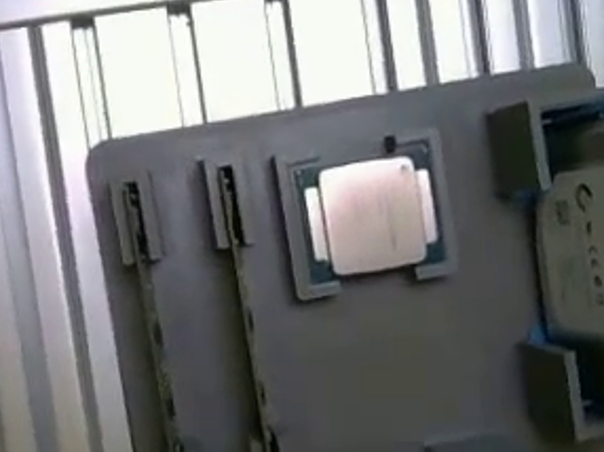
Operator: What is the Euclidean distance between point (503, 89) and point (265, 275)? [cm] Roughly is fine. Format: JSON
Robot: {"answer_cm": 12}
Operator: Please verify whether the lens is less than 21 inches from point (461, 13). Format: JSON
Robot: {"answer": true}
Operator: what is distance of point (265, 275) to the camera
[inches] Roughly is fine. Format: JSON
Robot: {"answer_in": 13}
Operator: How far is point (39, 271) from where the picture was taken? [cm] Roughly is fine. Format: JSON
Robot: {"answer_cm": 33}
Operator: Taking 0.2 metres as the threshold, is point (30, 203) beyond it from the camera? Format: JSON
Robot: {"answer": true}
